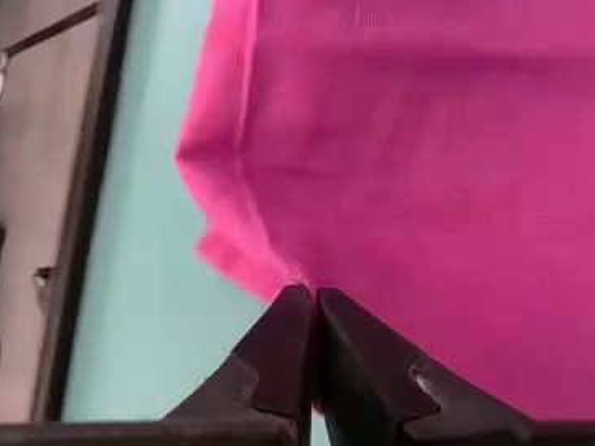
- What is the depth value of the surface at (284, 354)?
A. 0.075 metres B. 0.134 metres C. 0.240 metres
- A.
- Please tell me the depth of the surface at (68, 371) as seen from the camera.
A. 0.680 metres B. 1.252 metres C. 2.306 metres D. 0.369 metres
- D.
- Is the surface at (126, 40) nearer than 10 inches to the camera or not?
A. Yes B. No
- B.
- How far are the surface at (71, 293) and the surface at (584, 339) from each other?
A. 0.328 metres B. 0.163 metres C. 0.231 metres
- A.
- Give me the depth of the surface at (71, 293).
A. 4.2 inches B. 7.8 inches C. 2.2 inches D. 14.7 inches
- D.
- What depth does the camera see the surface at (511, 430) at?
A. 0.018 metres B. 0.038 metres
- B.
